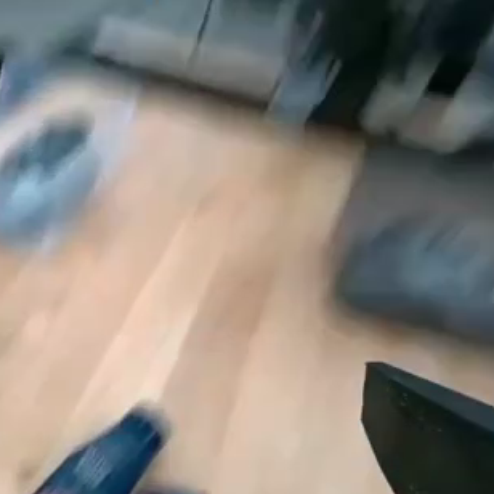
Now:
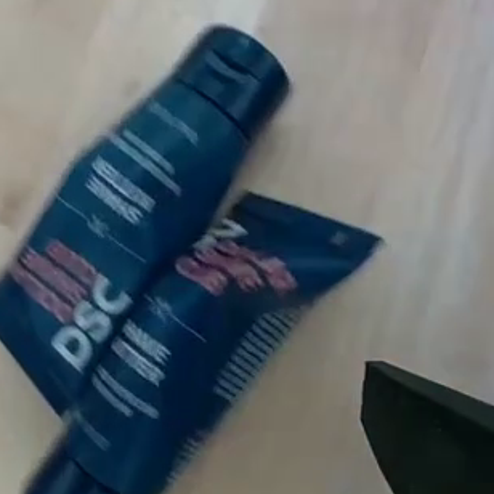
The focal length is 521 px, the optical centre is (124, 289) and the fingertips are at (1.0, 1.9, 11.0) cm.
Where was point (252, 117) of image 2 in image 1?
[156, 441]
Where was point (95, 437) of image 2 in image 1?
out of view
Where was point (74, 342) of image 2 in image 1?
out of view
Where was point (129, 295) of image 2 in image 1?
out of view
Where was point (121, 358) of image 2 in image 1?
out of view
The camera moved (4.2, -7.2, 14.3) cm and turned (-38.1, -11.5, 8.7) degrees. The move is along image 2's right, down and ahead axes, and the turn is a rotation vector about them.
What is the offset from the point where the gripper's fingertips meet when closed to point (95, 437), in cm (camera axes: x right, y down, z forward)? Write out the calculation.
Match in image 1: out of view, so can't triangulate
Depth by eye ≈ 11.6 cm
Right of the camera = (x − centre x) × depth ÷ focal length = (95 − 124) × 11.6 ÷ 521 = -0.6 cm
Down from the camera = (y − centre y) × depth ÷ focal length = (437 − 289) × 11.6 ÷ 521 = 3.3 cm
Offset = (right, down, depth) − fingertips = (-0.6, 3.3, 11.6) − (1.0, 1.9, 11.0) = (-1.6, 1.4, 0.6) cm
Between the fingers? maybe
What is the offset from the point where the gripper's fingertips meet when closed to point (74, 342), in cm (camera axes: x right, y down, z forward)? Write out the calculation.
Match in image 1: out of view, so can't triangulate
Depth by eye ≈ 13.1 cm
Right of the camera = (x − centre x) × depth ÷ focal length = (74 − 124) × 13.1 ÷ 521 = -1.3 cm
Down from the camera = (y − centre y) × depth ÷ focal length = (342 − 289) × 13.1 ÷ 521 = 1.3 cm
Offset = (right, down, depth) − fingertips = (-1.3, 1.3, 13.1) − (1.0, 1.9, 11.0) = (-2.3, -0.6, 2.1) cm
Between the fingers? no
